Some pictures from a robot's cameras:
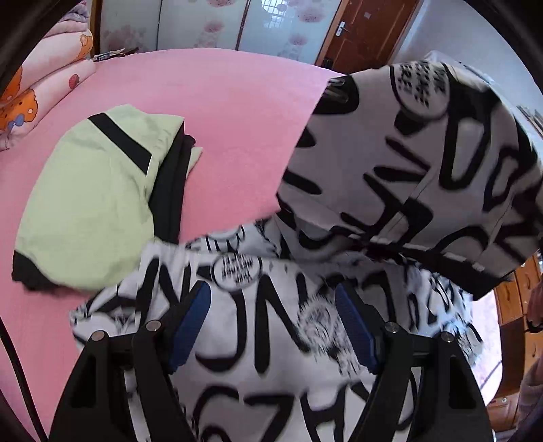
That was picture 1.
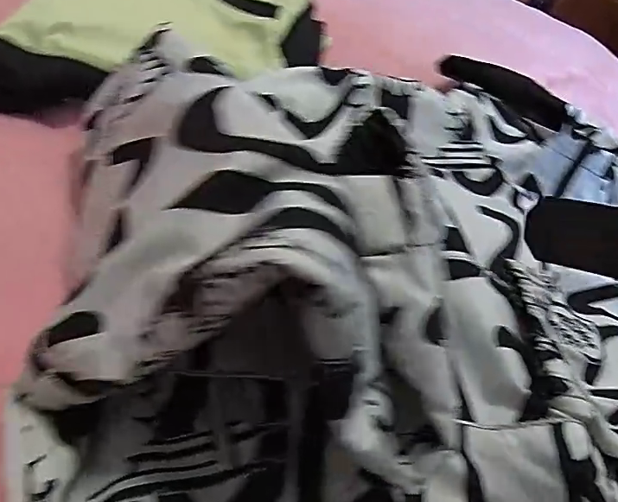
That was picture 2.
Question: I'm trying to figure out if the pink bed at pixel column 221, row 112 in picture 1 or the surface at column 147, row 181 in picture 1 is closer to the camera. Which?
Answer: The surface at column 147, row 181 in picture 1

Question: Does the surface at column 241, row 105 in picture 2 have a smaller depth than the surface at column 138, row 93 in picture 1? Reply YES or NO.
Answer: YES

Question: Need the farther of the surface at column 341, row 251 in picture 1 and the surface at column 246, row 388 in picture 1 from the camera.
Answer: The surface at column 341, row 251 in picture 1

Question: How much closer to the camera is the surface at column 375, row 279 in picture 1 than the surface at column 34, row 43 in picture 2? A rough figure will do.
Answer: 10 centimetres

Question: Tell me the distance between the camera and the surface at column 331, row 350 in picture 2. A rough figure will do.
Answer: 16 centimetres

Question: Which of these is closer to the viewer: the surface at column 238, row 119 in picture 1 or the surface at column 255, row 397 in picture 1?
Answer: The surface at column 255, row 397 in picture 1

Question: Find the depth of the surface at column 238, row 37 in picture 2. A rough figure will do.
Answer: 46 centimetres

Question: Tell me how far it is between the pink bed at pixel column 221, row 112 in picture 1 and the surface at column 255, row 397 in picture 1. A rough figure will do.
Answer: 52 centimetres

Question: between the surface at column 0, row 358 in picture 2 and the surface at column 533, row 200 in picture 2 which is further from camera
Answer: The surface at column 533, row 200 in picture 2

